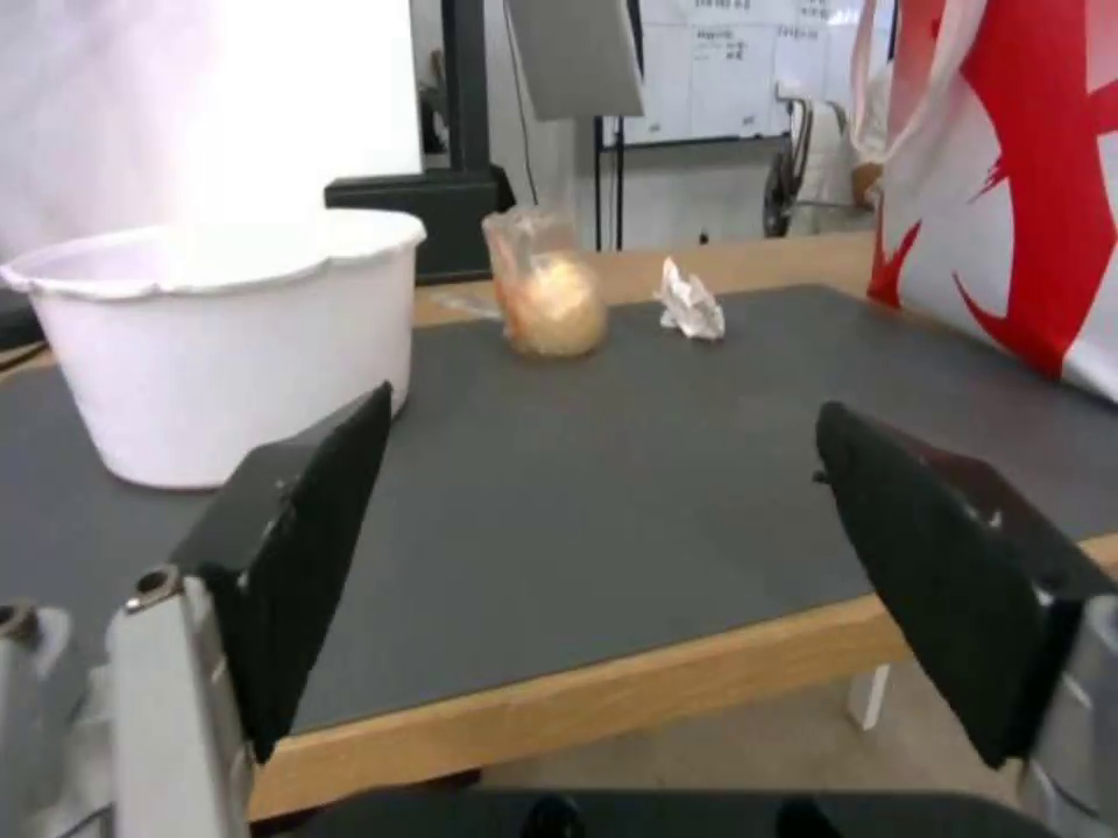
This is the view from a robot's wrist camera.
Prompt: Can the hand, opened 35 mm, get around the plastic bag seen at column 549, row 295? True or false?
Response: False

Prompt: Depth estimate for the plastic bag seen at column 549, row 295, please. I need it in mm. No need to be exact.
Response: About 445 mm.

